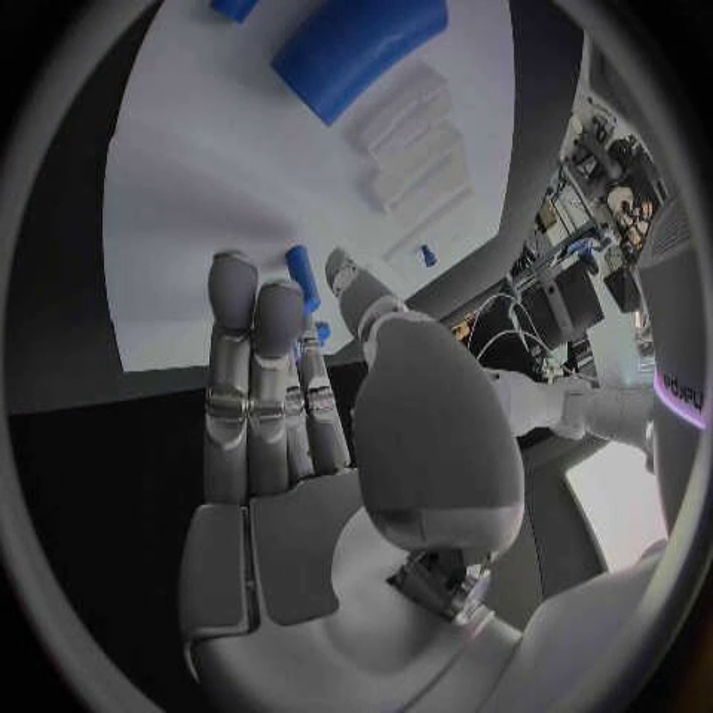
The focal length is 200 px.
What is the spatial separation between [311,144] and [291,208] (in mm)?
37

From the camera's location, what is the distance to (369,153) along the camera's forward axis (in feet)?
0.33

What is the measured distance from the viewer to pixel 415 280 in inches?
11.49

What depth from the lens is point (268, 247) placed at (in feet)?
0.42

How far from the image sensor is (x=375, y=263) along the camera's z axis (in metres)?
0.21

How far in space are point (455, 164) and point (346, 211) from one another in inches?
3.68

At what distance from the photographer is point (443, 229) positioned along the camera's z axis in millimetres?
194

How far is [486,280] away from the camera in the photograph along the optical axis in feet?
1.61

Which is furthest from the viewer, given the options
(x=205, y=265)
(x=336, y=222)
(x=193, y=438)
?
(x=193, y=438)

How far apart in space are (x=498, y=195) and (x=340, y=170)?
0.659 feet

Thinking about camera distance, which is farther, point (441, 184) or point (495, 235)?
point (495, 235)

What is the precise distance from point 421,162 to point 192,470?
1.338 feet

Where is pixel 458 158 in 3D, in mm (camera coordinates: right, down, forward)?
(86, -127, 117)

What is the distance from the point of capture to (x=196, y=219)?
8.1cm

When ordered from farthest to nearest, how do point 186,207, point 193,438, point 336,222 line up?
point 193,438 → point 336,222 → point 186,207

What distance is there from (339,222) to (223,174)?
8.8 cm

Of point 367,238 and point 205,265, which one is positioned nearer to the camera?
point 205,265

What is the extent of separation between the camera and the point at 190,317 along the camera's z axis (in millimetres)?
134

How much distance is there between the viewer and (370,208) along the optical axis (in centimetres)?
14.1

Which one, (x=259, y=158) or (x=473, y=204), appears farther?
(x=473, y=204)

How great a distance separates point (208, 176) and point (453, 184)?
0.18m

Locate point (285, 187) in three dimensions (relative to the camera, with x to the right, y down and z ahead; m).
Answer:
(-0.038, -0.080, 0.099)

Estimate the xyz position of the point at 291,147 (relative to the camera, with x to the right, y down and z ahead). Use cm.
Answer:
(-3.1, -8.8, 8.1)
